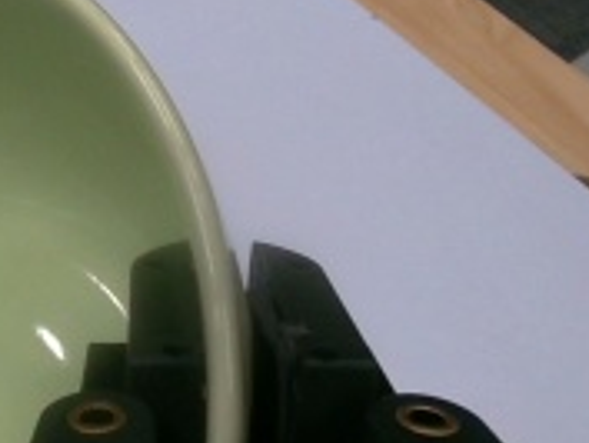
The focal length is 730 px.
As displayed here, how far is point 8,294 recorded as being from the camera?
157mm

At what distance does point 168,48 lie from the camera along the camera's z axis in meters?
0.372

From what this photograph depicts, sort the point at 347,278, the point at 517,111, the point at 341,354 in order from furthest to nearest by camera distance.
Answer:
1. the point at 517,111
2. the point at 347,278
3. the point at 341,354

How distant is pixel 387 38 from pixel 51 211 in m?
0.297

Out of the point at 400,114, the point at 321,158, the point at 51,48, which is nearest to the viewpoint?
the point at 51,48

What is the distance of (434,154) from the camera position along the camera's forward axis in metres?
0.376

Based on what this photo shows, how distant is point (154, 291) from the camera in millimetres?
91

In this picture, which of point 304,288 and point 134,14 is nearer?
point 304,288

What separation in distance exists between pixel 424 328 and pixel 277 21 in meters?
0.187

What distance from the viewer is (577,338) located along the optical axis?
0.334 m

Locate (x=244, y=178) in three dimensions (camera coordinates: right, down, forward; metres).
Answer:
(-0.024, -0.020, 0.336)

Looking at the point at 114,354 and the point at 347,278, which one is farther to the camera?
the point at 347,278

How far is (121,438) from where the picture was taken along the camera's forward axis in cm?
6.5

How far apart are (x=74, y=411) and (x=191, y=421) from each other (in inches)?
0.53

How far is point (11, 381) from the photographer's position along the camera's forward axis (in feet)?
0.504

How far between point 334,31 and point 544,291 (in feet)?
0.568

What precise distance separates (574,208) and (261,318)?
12.63 inches

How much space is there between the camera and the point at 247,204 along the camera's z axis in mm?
327

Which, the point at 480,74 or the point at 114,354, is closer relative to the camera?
the point at 114,354

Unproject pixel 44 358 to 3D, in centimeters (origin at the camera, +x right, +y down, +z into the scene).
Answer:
(-5.6, 3.1, 15.4)

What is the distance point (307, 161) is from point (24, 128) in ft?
0.711

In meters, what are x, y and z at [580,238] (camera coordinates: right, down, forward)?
(0.130, 0.009, 0.369)

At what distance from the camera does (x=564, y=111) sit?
449 millimetres
